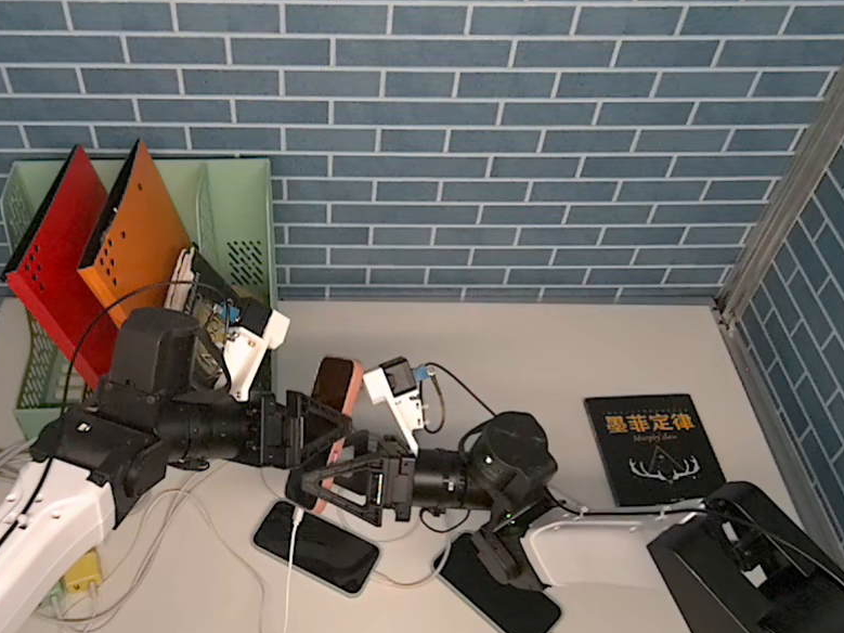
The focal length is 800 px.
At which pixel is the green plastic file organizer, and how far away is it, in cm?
(228, 214), 107.5 cm
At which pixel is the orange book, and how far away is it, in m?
(139, 237), 0.903 m
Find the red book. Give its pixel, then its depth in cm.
(72, 232), 87.8 cm
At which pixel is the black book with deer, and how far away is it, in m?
(651, 447), 1.055 m
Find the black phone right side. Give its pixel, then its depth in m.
(527, 614), 0.908 m
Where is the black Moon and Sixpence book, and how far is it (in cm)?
(215, 299), 99.9 cm
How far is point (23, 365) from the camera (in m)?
1.043
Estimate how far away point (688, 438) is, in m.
1.064
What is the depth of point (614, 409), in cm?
109.3
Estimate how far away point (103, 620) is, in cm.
90.6
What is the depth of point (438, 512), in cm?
77.3
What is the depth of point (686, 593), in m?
0.524
